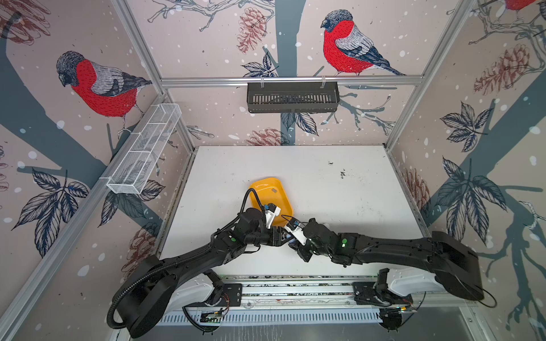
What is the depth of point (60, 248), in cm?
50.2
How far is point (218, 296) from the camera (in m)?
0.677
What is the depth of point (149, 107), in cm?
89.7
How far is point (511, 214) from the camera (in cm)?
58.6
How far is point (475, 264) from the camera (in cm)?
45.6
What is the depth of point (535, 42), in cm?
51.3
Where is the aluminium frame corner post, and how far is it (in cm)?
(134, 32), 77.7 cm
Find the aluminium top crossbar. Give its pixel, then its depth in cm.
(155, 81), 92.6 cm
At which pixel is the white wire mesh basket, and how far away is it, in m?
(131, 171), 0.726 m
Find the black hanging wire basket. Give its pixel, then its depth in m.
(292, 97), 1.058 m
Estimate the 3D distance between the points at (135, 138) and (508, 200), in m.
1.216
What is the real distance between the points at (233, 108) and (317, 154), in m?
0.537
